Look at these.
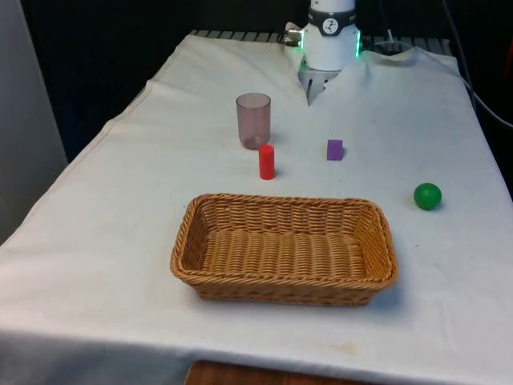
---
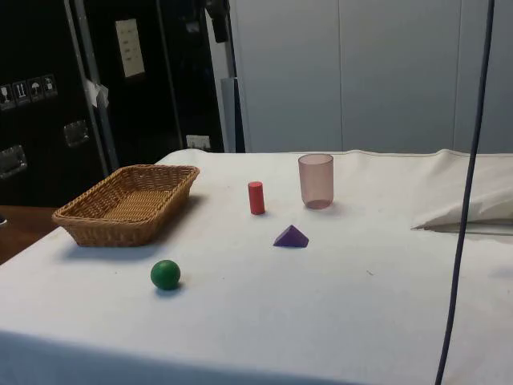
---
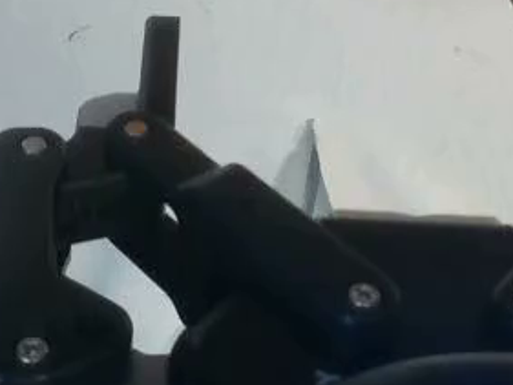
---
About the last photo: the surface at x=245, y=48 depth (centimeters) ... 65.2
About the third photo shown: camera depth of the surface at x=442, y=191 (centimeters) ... 73.4
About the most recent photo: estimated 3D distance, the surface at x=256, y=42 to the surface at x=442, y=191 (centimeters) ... 17.2
